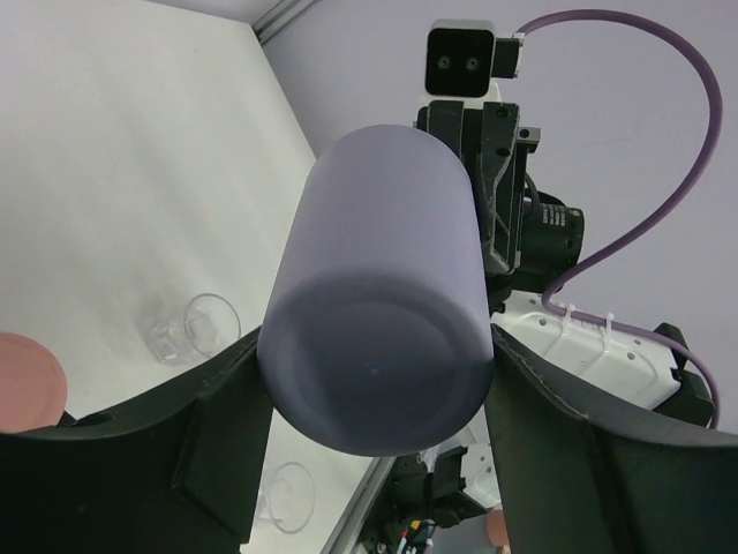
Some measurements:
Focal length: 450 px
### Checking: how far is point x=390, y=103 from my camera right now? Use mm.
Approximately 787 mm.

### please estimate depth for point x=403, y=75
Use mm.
Somewhere near 763 mm.

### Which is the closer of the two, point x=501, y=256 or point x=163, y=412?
Point x=163, y=412 sits closer.

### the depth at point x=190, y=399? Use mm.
It's 85 mm away.

